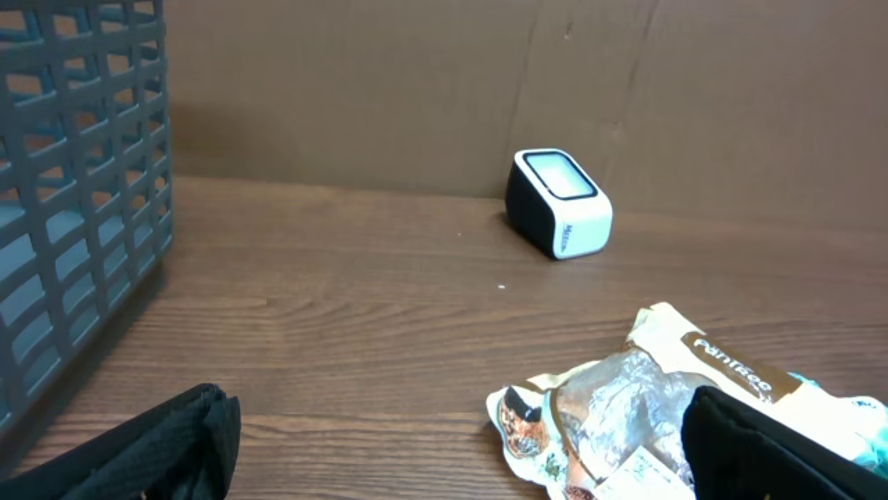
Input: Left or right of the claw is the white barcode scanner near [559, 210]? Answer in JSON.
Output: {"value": "right"}
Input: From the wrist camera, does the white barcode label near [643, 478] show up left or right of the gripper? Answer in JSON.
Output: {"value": "right"}
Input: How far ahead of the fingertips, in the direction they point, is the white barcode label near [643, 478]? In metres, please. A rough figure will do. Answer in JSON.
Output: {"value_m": 0.10}
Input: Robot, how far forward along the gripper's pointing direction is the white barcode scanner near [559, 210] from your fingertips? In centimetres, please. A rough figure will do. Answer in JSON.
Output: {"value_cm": 39}
